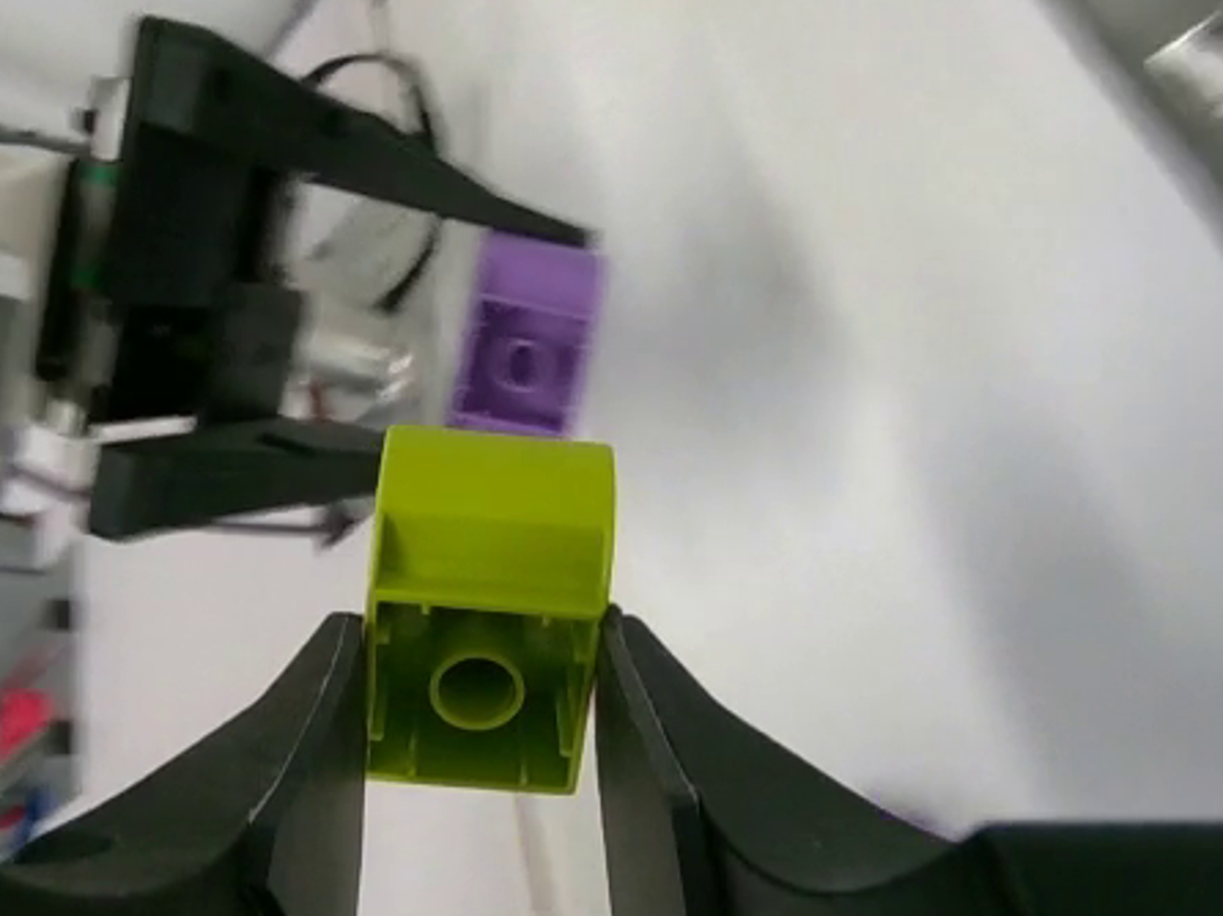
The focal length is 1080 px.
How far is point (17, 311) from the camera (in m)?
0.226
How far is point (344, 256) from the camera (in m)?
0.642
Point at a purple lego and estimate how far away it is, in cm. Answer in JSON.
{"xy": [536, 292], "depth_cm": 26.8}
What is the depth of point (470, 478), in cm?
14.5
